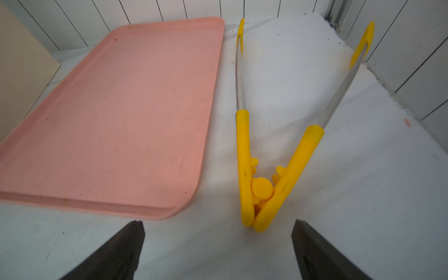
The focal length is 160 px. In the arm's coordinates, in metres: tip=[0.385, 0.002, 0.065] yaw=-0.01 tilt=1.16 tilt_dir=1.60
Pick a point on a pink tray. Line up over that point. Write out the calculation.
Pink tray: at (105, 151)
Going straight down, the gripper lands at: (223, 241)
Error right in the image: about -0.140 m
Error up in the image: about 0.087 m
Image right, in the arm's axes = (cos(yaw), sin(yaw)) = (cos(-0.01), sin(-0.01)) = (1.000, -0.010)
Image up, in the arm's axes = (-sin(yaw), cos(yaw)) = (0.010, 1.000)
Move = error right * image right + error up * image up = -0.140 * (1.000, -0.010) + 0.087 * (0.010, 1.000) = (-0.139, 0.088) m
Goal = tip + move = (0.385, 0.002) + (-0.139, 0.088) = (0.246, 0.090) m
Length of the move = sqrt((-0.139)^2 + 0.088^2) = 0.165 m
Already lined up (within 0.02 m)? 0.165 >= 0.02, so no
